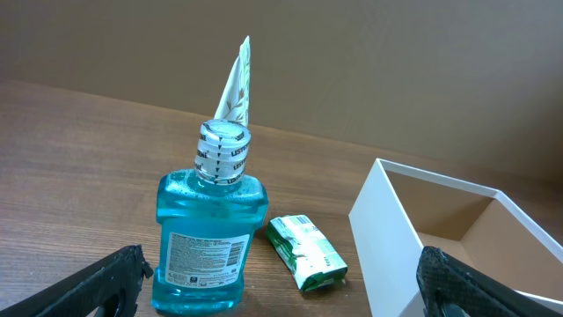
Starting at the blue mouthwash bottle at [209, 224] in the picture, which direction, left or right, leads horizontally to the green packet at [306, 252]? Answer: right
Suppose someone stood far beyond both objects, looking straight back toward the camera. Which would be nearer to them, the green packet at [306, 252] or the blue mouthwash bottle at [209, 224]? Answer: the green packet
Looking from the camera, should the label 'the blue mouthwash bottle at [209, 224] is on the right of the green packet at [306, 252]' be rejected? Answer: yes
